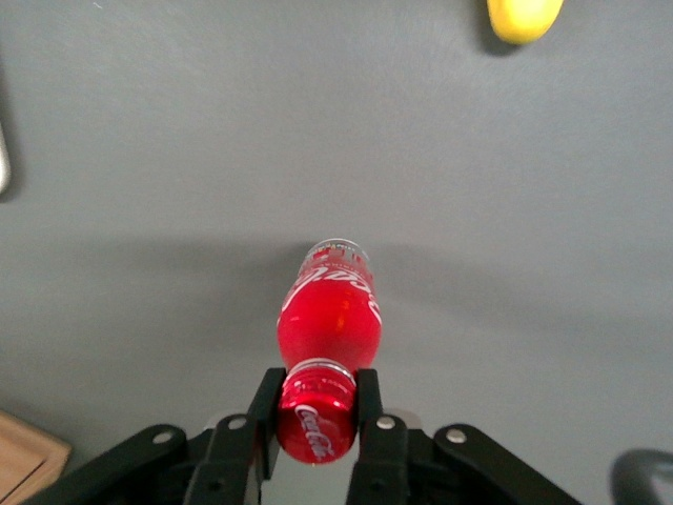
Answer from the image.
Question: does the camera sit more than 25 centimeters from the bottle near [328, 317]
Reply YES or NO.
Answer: NO.

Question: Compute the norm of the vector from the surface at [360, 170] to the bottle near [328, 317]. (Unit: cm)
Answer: 22.2 centimeters.

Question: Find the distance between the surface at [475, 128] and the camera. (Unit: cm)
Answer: 34.7 centimeters.

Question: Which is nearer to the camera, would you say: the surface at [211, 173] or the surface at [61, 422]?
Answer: The surface at [211, 173].

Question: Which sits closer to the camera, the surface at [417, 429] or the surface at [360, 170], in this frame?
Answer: The surface at [417, 429].

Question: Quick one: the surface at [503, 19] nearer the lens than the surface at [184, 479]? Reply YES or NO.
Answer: NO.

